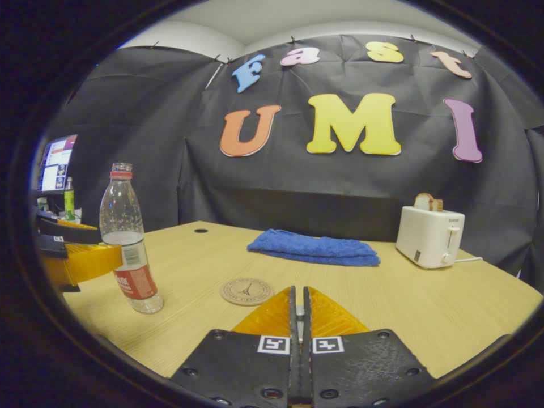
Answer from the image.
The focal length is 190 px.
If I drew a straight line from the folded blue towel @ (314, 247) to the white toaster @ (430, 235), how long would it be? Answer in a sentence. A straight line from the folded blue towel @ (314, 247) to the white toaster @ (430, 235) would be 32.8cm long.
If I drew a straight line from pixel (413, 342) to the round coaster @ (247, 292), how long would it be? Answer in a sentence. A straight line from pixel (413, 342) to the round coaster @ (247, 292) would be 28.4cm long.
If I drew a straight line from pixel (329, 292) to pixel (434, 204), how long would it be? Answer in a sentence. A straight line from pixel (329, 292) to pixel (434, 204) would be 41.8cm long.
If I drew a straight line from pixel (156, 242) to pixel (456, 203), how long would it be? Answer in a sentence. A straight line from pixel (156, 242) to pixel (456, 203) would be 113.7cm long.
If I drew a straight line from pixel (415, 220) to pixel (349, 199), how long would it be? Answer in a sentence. A straight line from pixel (415, 220) to pixel (349, 199) would be 27.6cm long.
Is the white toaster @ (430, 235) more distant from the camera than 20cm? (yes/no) Yes.
